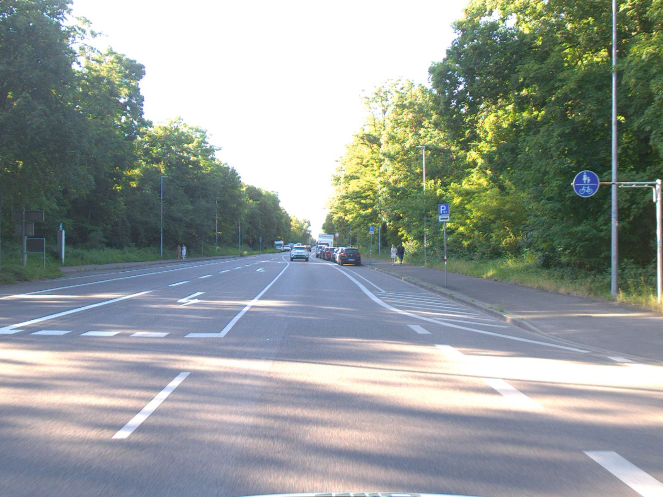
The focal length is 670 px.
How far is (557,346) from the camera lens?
1113cm

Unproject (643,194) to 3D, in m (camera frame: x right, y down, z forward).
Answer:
(10.20, -1.67, 21.83)

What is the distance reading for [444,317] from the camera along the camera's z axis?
15.5m

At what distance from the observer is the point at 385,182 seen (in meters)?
65.6

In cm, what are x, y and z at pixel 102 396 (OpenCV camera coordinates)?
(-230, 142, 673)

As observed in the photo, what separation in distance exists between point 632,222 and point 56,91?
21343mm

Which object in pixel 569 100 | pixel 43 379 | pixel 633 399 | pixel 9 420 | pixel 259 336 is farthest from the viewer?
pixel 569 100

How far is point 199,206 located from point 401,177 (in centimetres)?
2628

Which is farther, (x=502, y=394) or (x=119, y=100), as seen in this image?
(x=119, y=100)

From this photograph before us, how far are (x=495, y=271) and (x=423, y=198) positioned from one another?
20.5 metres

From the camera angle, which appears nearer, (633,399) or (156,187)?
(633,399)

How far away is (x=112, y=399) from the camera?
21.8 feet

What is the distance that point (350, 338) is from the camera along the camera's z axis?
11.4 meters

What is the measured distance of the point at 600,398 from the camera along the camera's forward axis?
707cm

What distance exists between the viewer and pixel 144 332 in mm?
11700

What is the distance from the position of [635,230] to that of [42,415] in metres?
22.5

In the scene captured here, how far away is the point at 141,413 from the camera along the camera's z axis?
609 cm

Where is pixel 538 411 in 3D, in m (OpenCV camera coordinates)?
(1.98, 1.49, 6.42)

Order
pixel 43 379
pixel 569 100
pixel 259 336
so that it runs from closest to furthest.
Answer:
1. pixel 43 379
2. pixel 259 336
3. pixel 569 100

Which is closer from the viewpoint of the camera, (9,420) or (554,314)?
(9,420)

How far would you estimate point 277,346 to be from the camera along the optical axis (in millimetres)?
10205

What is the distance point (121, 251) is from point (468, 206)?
37.8 m

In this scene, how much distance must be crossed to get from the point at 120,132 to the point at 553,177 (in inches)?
1955
